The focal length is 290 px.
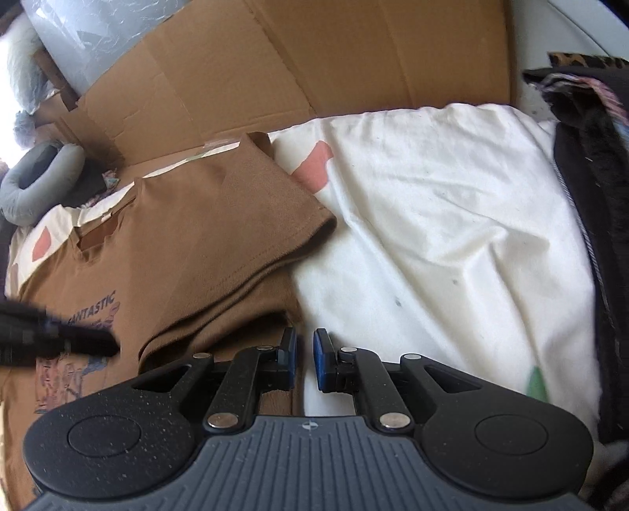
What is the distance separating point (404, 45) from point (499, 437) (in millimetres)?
285

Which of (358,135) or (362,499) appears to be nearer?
(362,499)

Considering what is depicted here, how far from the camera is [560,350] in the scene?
0.099m

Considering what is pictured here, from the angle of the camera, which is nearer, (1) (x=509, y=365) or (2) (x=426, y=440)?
(2) (x=426, y=440)

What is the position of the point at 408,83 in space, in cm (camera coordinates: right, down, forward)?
(9.2, -18.4, 23.5)

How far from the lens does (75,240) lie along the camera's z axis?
357mm

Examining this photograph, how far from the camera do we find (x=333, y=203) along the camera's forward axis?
0.205 metres

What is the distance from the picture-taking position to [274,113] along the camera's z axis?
1.061 feet

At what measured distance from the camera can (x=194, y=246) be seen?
0.690 feet

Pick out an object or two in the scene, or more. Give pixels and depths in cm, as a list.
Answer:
- white sheet (452, 220): 16.4 cm
- flattened cardboard sheet (315, 59): 23.9 cm

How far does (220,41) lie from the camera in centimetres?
24.2

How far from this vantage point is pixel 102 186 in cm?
46.0

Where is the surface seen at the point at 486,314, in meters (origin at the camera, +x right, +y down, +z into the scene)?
(0.084, 0.022, 0.124)

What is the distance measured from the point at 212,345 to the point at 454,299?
13.1cm

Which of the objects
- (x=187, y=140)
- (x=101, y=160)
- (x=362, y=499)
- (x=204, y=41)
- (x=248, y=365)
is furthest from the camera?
(x=101, y=160)

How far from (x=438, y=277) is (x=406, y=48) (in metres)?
0.212

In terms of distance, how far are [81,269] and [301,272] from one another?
13.20 inches

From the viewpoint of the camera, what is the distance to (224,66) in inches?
10.76
